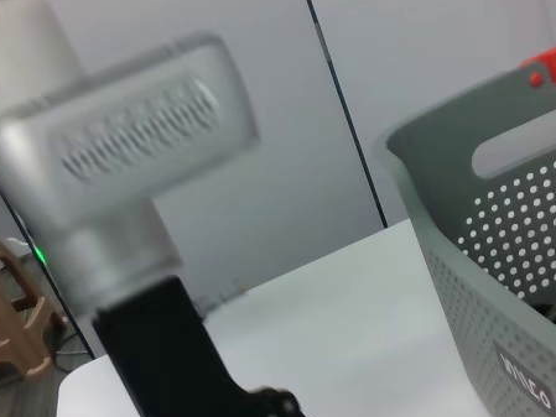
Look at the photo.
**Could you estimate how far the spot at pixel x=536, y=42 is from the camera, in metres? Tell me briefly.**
The estimated depth of the spot at pixel x=536, y=42 from the camera is 0.868m.

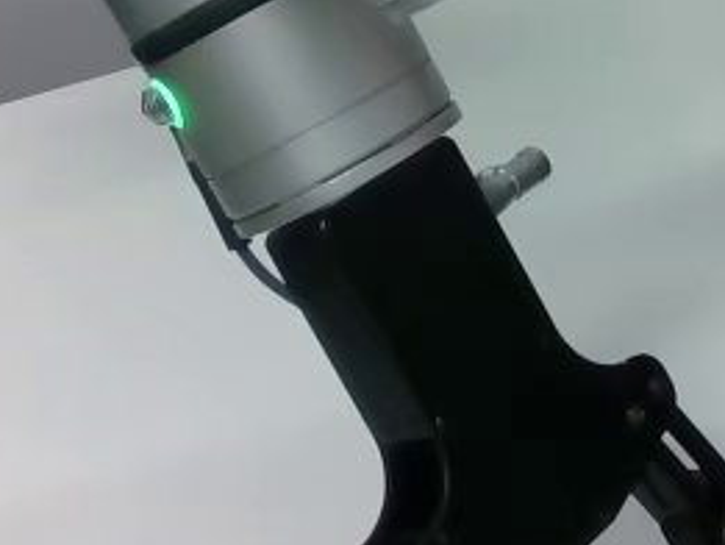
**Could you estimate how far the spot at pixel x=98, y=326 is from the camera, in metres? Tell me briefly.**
The estimated depth of the spot at pixel x=98, y=326 from the camera is 0.605m.

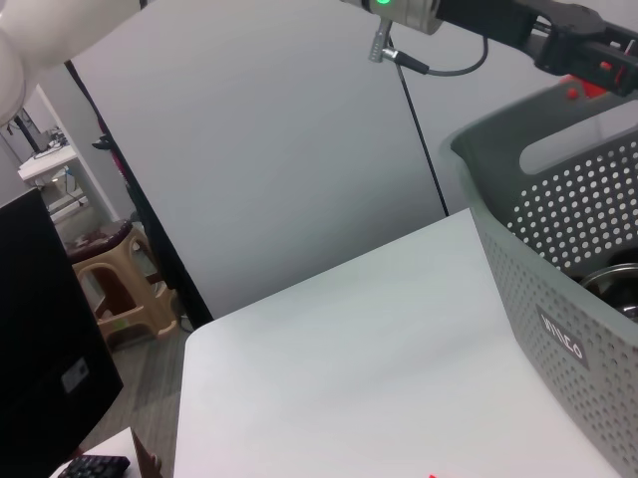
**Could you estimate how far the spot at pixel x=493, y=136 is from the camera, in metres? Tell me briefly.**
The estimated depth of the spot at pixel x=493, y=136 from the camera is 0.499m.

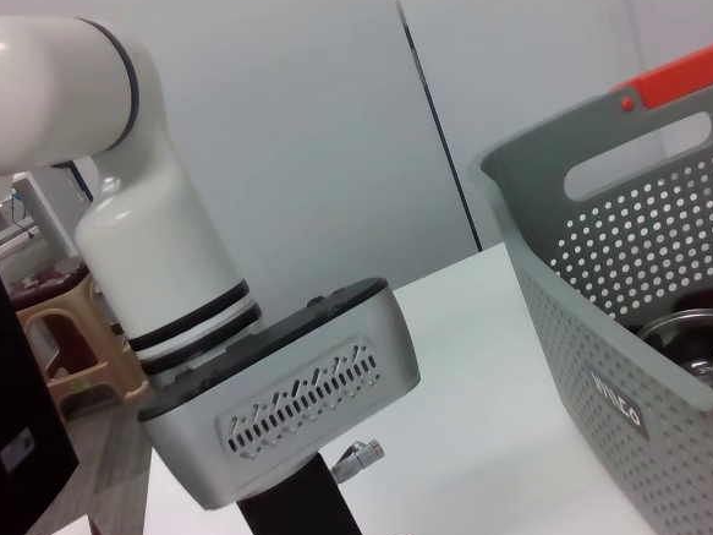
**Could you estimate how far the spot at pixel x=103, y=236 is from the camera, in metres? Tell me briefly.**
The estimated depth of the spot at pixel x=103, y=236 from the camera is 0.312m.

